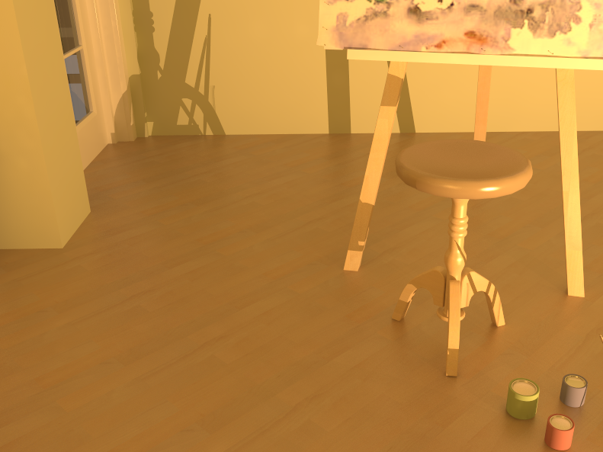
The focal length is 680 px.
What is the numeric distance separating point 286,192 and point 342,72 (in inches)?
38.4

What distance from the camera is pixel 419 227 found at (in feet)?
8.67

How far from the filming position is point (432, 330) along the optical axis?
199 centimetres

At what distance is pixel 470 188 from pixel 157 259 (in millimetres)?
1285

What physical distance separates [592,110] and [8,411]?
326 cm

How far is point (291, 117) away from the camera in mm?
3759

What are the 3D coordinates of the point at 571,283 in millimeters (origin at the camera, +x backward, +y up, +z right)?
(-2132, -184, 867)

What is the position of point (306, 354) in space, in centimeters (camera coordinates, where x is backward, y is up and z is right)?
(-190, -36, 1)

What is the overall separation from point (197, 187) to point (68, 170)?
622 millimetres

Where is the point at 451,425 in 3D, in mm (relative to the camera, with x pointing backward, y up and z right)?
(-1614, -484, 363)

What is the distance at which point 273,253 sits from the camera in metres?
2.47

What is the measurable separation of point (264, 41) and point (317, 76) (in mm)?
335

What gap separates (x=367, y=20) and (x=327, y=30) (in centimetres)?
13

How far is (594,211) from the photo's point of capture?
108 inches

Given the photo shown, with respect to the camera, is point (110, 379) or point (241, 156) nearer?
point (110, 379)

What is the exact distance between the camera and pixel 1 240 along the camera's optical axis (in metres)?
2.55

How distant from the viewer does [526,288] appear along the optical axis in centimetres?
219

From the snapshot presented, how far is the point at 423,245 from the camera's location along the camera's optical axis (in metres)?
2.50

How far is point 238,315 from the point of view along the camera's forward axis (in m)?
2.10

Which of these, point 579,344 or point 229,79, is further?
point 229,79

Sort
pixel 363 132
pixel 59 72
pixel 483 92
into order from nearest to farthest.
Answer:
pixel 59 72
pixel 483 92
pixel 363 132

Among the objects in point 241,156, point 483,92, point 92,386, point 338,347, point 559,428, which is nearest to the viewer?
point 559,428

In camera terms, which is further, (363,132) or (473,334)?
(363,132)
